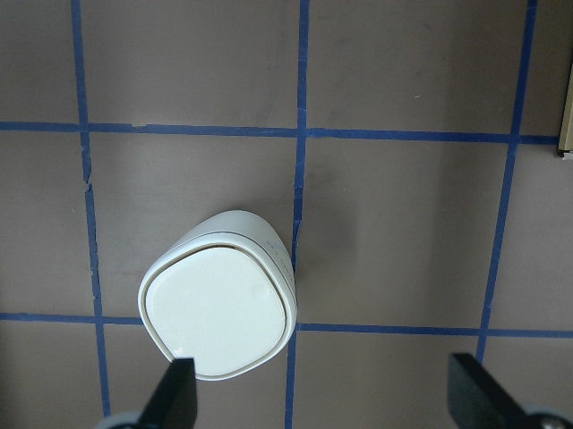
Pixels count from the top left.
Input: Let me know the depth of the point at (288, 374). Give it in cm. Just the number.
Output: 53.3
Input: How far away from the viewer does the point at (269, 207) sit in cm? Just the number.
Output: 48.2
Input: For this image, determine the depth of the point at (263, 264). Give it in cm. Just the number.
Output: 35.6
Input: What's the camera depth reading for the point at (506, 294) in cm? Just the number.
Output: 50.3
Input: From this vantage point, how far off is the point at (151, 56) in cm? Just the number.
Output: 44.3
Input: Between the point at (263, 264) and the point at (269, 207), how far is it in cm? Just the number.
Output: 13.5
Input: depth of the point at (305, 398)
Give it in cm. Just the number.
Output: 54.1
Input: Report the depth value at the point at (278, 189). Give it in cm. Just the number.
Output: 47.7
